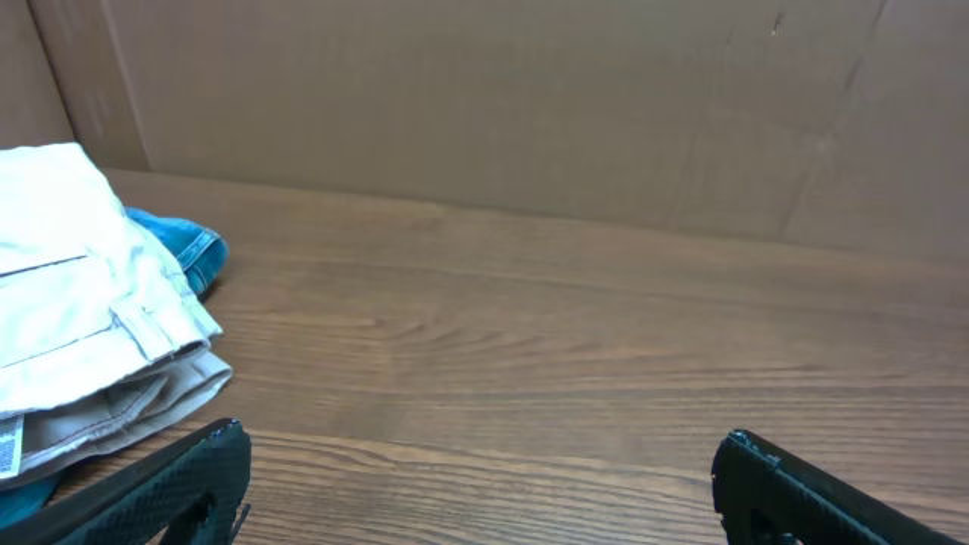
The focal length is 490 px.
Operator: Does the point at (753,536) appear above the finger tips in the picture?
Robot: no
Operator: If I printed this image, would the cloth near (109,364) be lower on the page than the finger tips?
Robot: no
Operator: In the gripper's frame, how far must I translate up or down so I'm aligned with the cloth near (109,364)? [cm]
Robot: 7.4 centimeters down
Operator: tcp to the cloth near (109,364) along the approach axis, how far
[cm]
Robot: 12.6 centimeters
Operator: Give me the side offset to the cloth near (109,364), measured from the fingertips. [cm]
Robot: 18.6 centimeters left
